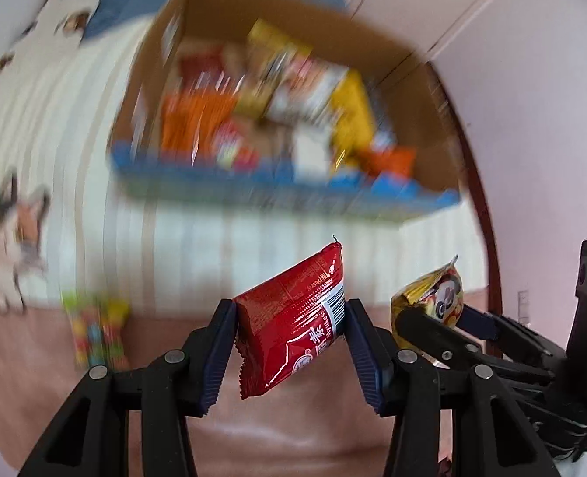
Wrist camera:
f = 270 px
1. If I'm looking through this camera, how far away is the spot at pixel column 250, row 129?
[a] 28.2 cm
[b] 47.7 cm
[c] 80.8 cm
[a] 28.2 cm
2. Check if the spot at pixel column 436, row 72 is closer to camera than the spot at pixel column 182, row 308.
[a] No
[b] Yes
[a] No
3. The spot at pixel column 126, row 377 vs the spot at pixel column 226, row 127: is the first one nearer the camera?
[a] No
[b] Yes
[b] Yes
